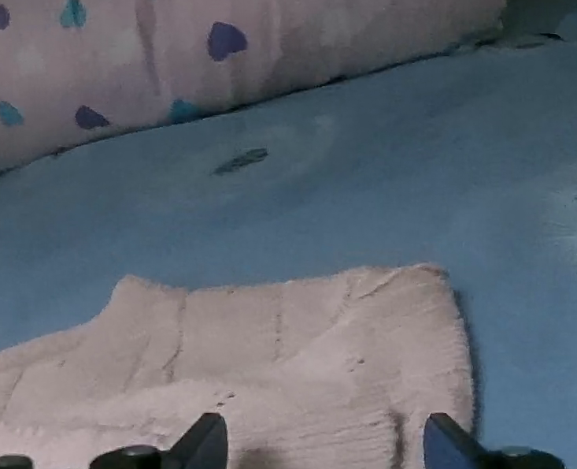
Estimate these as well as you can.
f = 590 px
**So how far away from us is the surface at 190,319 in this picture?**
The surface at 190,319 has a depth from the camera of 263 millimeters.

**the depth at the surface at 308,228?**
From the viewpoint of this photo, the surface at 308,228 is 339 millimeters away.

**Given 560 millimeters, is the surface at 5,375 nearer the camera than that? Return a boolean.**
true

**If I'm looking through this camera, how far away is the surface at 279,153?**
In this image, the depth of the surface at 279,153 is roughly 493 millimeters.

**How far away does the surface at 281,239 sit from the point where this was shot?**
The surface at 281,239 sits 338 millimeters from the camera.

